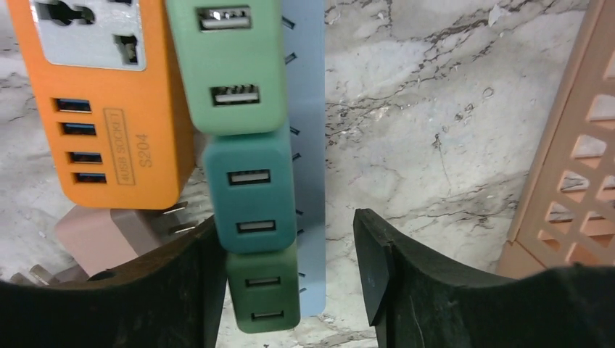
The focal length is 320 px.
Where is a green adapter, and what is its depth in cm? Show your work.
Location: (227, 30)
Opposite edges: (180, 68), (284, 62)
Span in pixels = sqrt((284 - 180)**2 + (68 - 62)**2) = 104 px
Real span ~ 2.6 cm
Depth = focal length * real span / span in pixels = 320 * 2.6 / 104 = 8.0 cm
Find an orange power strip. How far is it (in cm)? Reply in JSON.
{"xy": [114, 110], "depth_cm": 12.0}
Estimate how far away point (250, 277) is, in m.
0.110
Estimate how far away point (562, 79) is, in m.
0.166
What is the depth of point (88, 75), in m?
0.113
